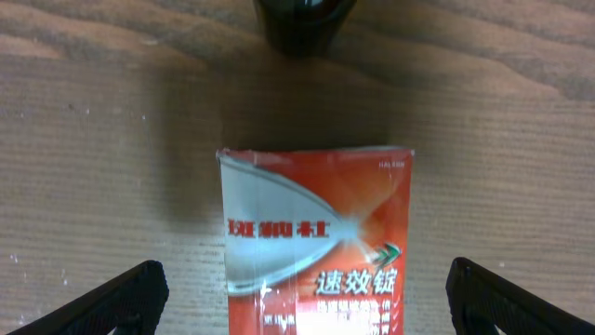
up/down in my cam frame to face the red packet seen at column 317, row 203
Up
Can you tell how far the red packet is from the camera?
Roughly 10 centimeters
